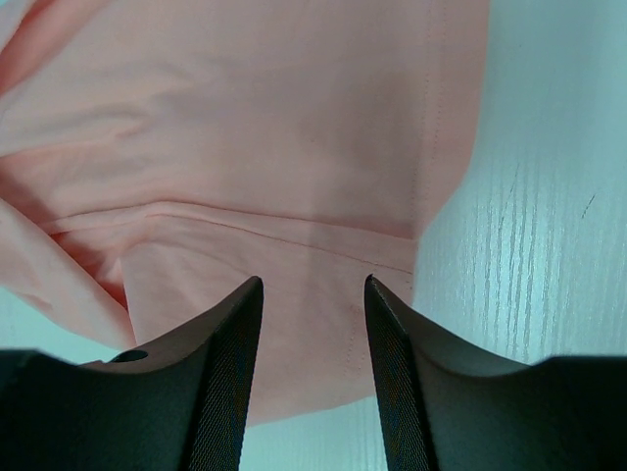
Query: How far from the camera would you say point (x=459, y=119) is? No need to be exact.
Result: 17 centimeters.
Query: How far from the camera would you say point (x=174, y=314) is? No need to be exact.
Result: 21 centimeters.
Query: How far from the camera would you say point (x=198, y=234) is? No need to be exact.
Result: 21 centimeters.
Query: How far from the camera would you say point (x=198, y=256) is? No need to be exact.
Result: 20 centimeters.
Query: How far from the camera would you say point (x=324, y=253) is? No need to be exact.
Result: 19 centimeters.
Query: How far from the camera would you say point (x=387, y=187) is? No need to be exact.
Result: 18 centimeters.
